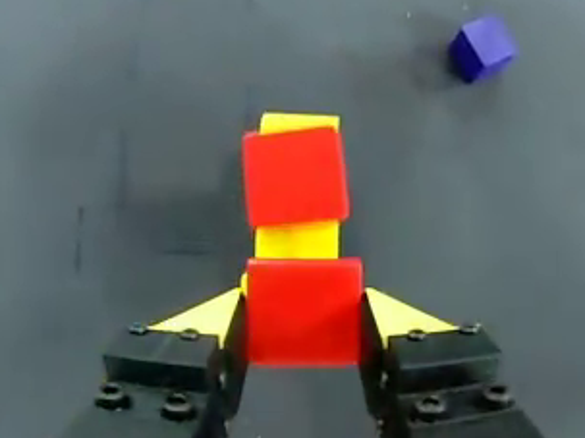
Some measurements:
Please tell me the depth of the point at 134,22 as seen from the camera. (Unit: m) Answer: Depth: 0.262 m.
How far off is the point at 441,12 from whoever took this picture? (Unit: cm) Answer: Estimated at 25.0 cm.
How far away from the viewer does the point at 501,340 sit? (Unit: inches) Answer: About 9.1 in.
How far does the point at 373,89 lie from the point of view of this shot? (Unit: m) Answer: 0.248 m, roughly.
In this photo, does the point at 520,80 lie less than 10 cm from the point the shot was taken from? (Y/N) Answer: N
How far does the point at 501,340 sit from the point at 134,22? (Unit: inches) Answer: roughly 13.4 in
